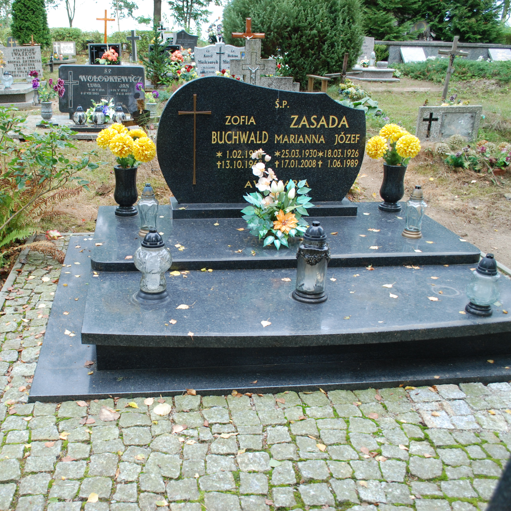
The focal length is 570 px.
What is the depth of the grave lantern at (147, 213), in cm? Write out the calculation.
Endpoints: (145, 184), (147, 232)
Real size ≈ 28.1 cm
Apparent size = √((147 - 145)² + (232 - 184)²) = 48 px
Depth = focal length · real size / apparent size = 570 · 28.1 / 48 = 333.7 cm
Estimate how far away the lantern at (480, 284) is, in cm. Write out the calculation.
Endpoints: (488, 253), (483, 316)
Real size ≈ 31.2 cm
Apparent size = √((488 - 483)² + (316 - 253)²) = 63 px
Depth = focal length · real size / apparent size = 570 · 31.2 / 63 = 282.3 cm
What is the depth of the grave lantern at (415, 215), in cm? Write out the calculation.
Endpoints: (419, 185), (411, 238)
Real size ≈ 31.3 cm
Apparent size = √((419 - 411)² + (238 - 185)²) = 54 px
Depth = focal length · real size / apparent size = 570 · 31.3 / 54 = 330.4 cm
